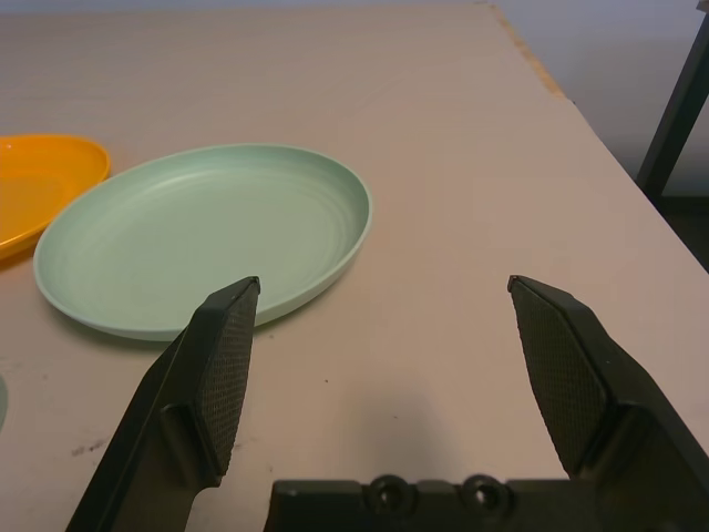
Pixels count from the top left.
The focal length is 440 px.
If I'm looking through this camera, how far away is pixel <285, 220>? Use a full sentence. From where the picture was taken, pixel <285, 220> is about 27.8 cm away.
Check: the mint green plate near <205, 234> nearer than 70 cm to camera? Yes or no? yes
Identify whichever of pixel <561, 347> and pixel <706, 298> lies farther from the camera. Use a full sentence. Of pixel <561, 347> and pixel <706, 298>, the camera is farther from pixel <706, 298>.
